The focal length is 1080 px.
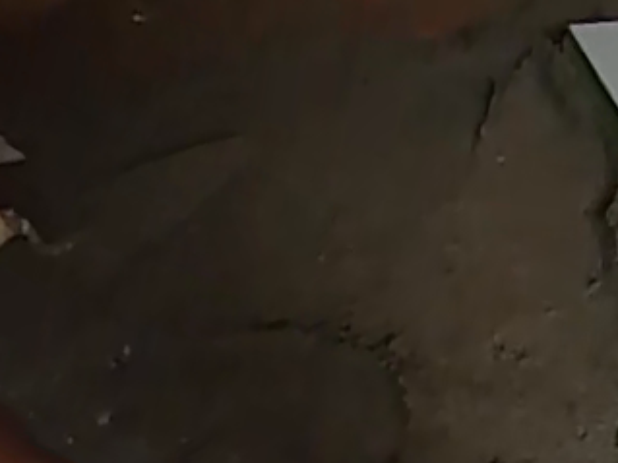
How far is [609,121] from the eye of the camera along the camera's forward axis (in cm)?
85.5

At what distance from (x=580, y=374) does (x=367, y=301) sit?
0.15 m

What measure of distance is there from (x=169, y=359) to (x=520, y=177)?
328mm

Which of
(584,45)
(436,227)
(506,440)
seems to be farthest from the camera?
(584,45)

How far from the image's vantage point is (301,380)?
2.282ft

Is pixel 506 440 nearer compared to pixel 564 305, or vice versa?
pixel 506 440

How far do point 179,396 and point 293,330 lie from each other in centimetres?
8.8

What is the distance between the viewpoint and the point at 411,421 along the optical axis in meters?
0.66

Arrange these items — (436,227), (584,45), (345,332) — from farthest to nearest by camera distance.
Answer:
(584,45) > (436,227) > (345,332)

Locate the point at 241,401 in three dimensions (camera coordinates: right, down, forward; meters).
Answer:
(-0.043, 0.108, 0.689)

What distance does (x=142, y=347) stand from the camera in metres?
0.72

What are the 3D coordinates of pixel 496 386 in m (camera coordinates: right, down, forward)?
(0.118, 0.097, 0.685)

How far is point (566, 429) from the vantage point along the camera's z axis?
0.66 metres

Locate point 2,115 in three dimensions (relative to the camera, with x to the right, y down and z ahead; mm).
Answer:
(-358, -136, 1261)

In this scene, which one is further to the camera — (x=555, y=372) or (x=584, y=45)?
(x=584, y=45)

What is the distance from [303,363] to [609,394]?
19.3 centimetres

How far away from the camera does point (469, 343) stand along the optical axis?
2.325 feet

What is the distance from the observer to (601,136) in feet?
2.82

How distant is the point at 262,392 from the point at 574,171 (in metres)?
0.33

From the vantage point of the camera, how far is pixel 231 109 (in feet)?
3.86

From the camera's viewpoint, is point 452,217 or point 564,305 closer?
point 564,305

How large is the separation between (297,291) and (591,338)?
0.657 feet

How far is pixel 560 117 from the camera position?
0.90 meters
